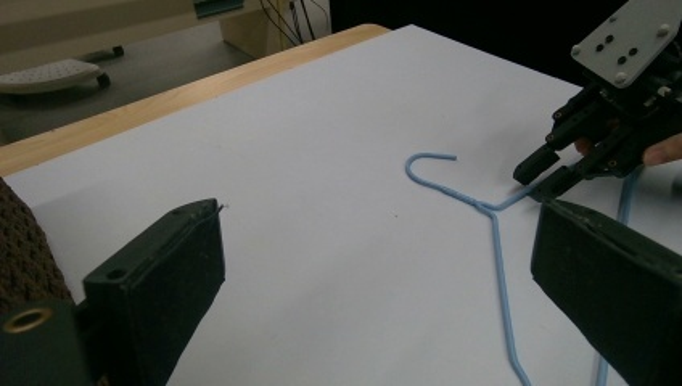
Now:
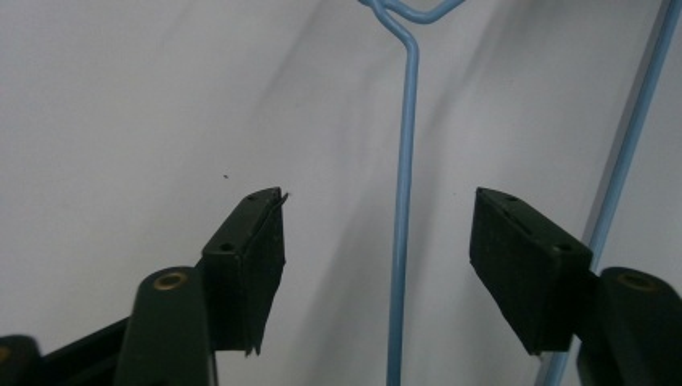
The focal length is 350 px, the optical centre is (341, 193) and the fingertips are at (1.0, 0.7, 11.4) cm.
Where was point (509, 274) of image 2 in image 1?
[543, 267]
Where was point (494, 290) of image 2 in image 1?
[535, 276]
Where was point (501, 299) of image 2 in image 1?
[535, 275]
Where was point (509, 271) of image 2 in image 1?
[543, 265]
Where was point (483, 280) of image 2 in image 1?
[532, 272]
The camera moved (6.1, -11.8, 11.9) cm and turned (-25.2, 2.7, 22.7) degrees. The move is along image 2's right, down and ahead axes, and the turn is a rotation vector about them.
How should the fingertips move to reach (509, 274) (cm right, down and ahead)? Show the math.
In image 1: (543, 267)
Lens distortion: small
Without the rotation = (543, 267) rotated by (25.2, -2.7, -22.7) degrees = (514, 30)
Parallax in y = 30 - 274 = -244 px
Pixels from centre = 30 - 193 = -163 px
Depth = (focal length * move down - pixels from centre * move ahead) / parallax = (350 * (-11.8) - (-163) * 11.9) / (-244) = (-4130 - (-1939.7)) / (-244) = -2190.3 / (-244) = 9.0 cm
Right of the camera = (x - centre x) * depth / focal length = (509 - 341) * 9.0 / 350 = 4.3 cm
Down from the camera = (y - centre y) * depth / focal length = (274 - 193) * 9.0 / 350 = 2.1 cm
From the fingertips = (right, down, depth) - fingertips = (4.3, 2.1, 9.0) - (1.0, 0.7, 11.4) = (3.3, 1.4, -2.4) cm
If I closed now, would that point be between the fingertips? maybe
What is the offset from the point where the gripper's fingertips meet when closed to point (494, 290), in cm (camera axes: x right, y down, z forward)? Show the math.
In image 1: (535, 276)
Lens distortion: small
Without the rotation = (535, 276) rotated by (25.2, -2.7, -22.7) degrees = (508, 43)
Parallax in y = 43 - 290 = -247 px
Pixels from centre = 43 - 193 = -150 px
Depth = (focal length * move down - pixels from centre * move ahead) / parallax = (350 * (-11.8) - (-150) * 11.9) / (-247) = (-4130 - (-1785)) / (-247) = -2345 / (-247) = 9.5 cm
Right of the camera = (x - centre x) * depth / focal length = (494 - 341) * 9.5 / 350 = 4.2 cm
Down from the camera = (y - centre y) * depth / focal length = (290 - 193) * 9.5 / 350 = 2.6 cm
From the fingertips = (right, down, depth) - fingertips = (4.2, 2.6, 9.5) - (1.0, 0.7, 11.4) = (3.2, 1.9, -1.9) cm
If I closed now, would that point be between the fingertips? maybe
